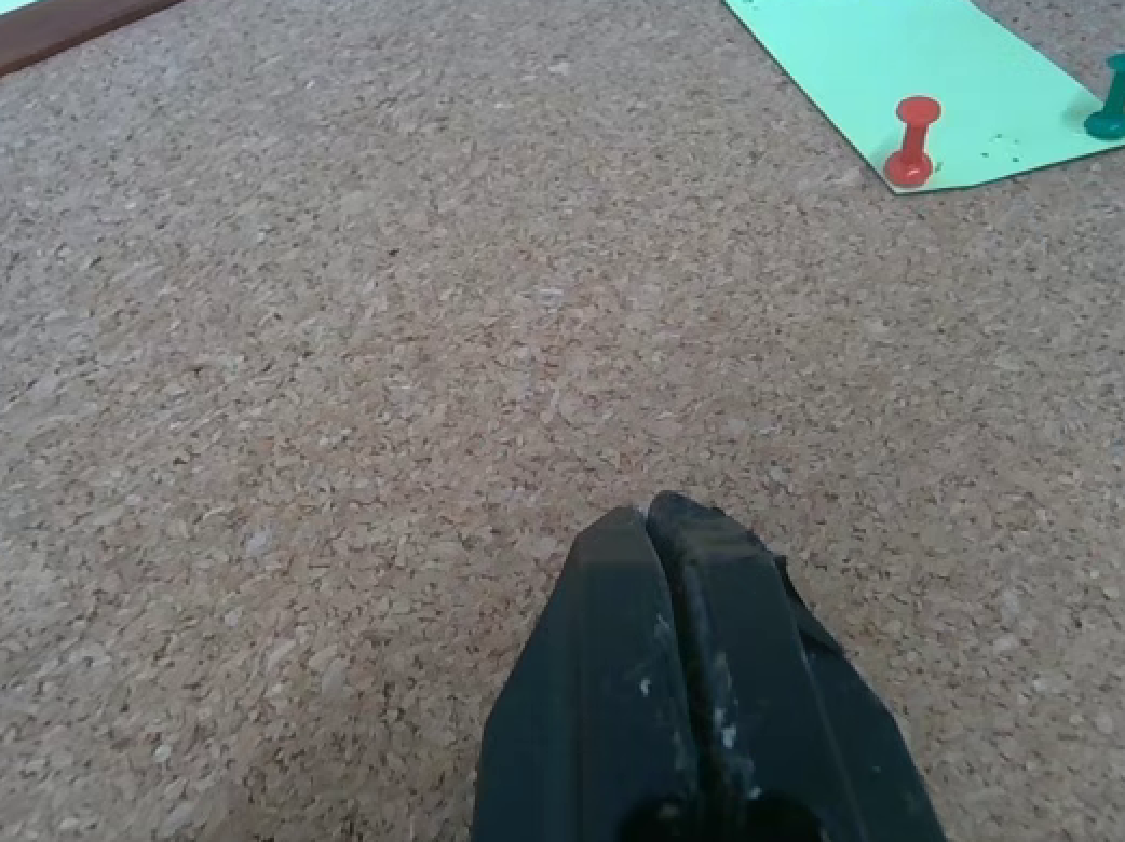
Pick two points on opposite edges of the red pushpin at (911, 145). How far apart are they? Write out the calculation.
True size: about 1.4 cm
Endpoints: (906, 186), (919, 97)
Apparent size = sqrt((919 - 906)^2 + (186 - 97)^2) = 90 px
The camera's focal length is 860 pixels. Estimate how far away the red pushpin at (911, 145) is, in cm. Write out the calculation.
Depth = focal length * true size / apparent size = 860 * 1.4 / 90 = 13.4 cm
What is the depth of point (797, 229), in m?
0.140
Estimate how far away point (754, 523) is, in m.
0.109
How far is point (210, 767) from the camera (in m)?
0.091
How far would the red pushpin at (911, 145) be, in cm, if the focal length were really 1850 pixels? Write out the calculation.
Depth = focal length * true size / apparent size = 1850 * 1.4 / 90 = 28.8 cm
